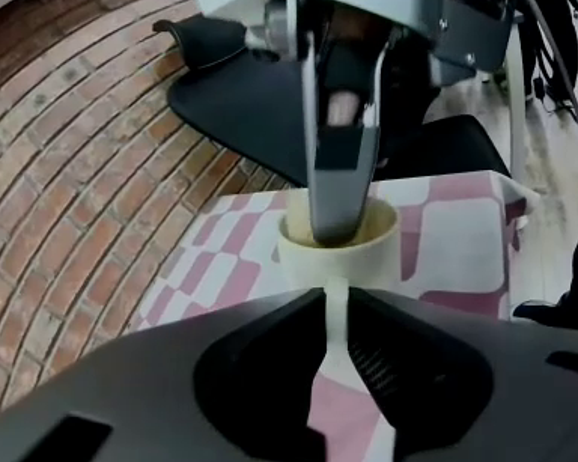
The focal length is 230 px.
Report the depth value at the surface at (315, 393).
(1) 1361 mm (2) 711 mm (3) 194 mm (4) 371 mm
(3)
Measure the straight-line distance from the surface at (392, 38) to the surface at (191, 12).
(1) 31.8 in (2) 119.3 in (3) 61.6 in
(1)
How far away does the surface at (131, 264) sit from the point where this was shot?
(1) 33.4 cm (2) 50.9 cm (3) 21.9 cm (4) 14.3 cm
(2)
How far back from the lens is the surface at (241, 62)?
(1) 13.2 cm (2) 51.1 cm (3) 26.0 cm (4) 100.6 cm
(2)
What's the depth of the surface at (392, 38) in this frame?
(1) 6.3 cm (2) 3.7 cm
(1)
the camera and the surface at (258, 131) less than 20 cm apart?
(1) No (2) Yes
(1)
